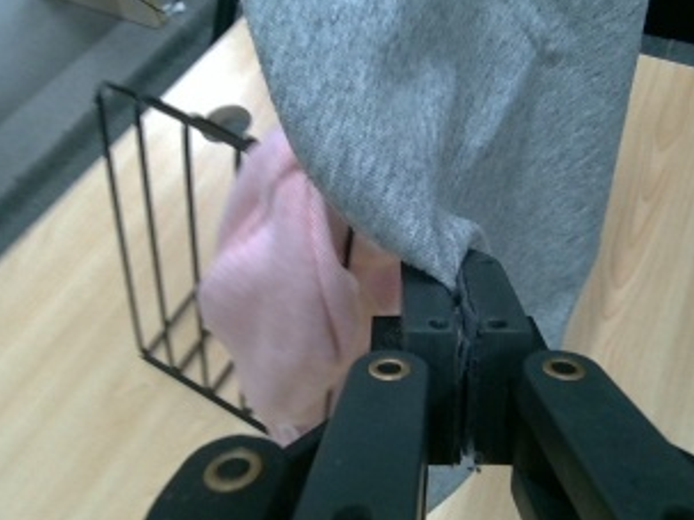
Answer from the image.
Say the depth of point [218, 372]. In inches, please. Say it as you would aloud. Fourteen inches.
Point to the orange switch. Not in view.
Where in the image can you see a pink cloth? [275, 296]
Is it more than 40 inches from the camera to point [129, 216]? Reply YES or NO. NO.
